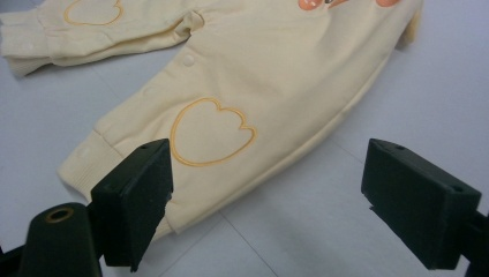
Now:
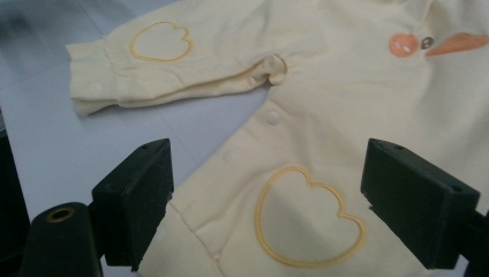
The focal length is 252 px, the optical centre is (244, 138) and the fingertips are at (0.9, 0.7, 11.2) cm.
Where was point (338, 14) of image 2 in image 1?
out of view
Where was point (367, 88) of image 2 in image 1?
[274, 33]
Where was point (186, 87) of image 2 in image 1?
[115, 43]
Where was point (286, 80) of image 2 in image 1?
[202, 30]
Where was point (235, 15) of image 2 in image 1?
out of view
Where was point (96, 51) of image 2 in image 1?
[29, 18]
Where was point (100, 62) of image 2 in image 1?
[33, 27]
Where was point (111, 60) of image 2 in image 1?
[44, 24]
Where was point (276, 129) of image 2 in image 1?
[191, 69]
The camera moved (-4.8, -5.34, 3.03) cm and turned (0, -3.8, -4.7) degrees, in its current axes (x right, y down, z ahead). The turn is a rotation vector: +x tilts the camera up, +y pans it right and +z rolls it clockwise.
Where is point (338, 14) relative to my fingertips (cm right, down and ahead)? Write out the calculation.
Same point in image 1: out of view, so can't triangulate
Depth ≈ 25.7 cm
Right of the camera = (x - centre x) * depth / focal length = (338 - 244) * 25.7 / 252 = 9.6 cm
Down from the camera = (y - centre y) * depth / focal length = (14 - 138) * 25.7 / 252 = -12.6 cm
Offset = (right, down, depth) - fingertips = (9.6, -12.6, 25.7) - (0.9, 0.7, 11.2) = (8.7, -13.3, 14.5) cm
Would the fingertips close on that exact spot? no
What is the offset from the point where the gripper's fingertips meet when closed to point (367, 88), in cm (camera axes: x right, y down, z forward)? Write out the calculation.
Same point in image 1: (274, 33)
Lens distortion: small
Corrected for the turn = (274, 33) rotated by (0, 3.8, 4.7) degrees = (300, 35)
Disparity in x = 300 - 367 = -67 px
Pixels from centre = 300 - 244 = 56 px
Depth = (focal length * move right - pixels from centre * move ahead) / disparity = (252 * (-4.8) - 56 * 3.03) / (-67) = (-1209.6 - 169.68) / (-67) = -1379.28 / (-67) = 20.6 cm
Right of the camera = (x - centre x) * depth / focal length = (367 - 244) * 20.6 / 252 = 10.1 cm
Down from the camera = (y - centre y) * depth / focal length = (88 - 138) * 20.6 / 252 = -4.1 cm
Offset = (right, down, depth) - fingertips = (10.1, -4.1, 20.6) - (0.9, 0.7, 11.2) = (9.2, -4.8, 9.4) cm
Would the fingertips close on that exact spot? no
